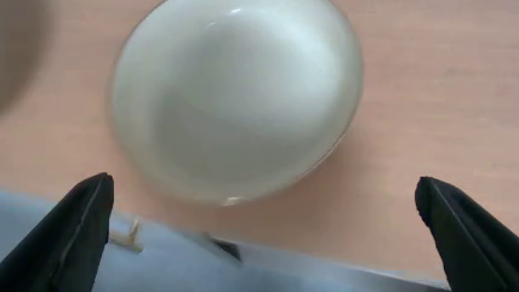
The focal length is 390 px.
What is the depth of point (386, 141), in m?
0.220
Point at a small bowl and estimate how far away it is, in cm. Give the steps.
Location: (234, 89)
Edges: (112, 92), (360, 92)
Apparent span = 360 - 112 = 248 px
Physical span ~ 15.7 cm
Distance = focal length * physical span / apparent span = 390 * 15.7 / 248 = 24.7 cm
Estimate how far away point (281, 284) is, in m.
0.941
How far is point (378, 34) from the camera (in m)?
0.246
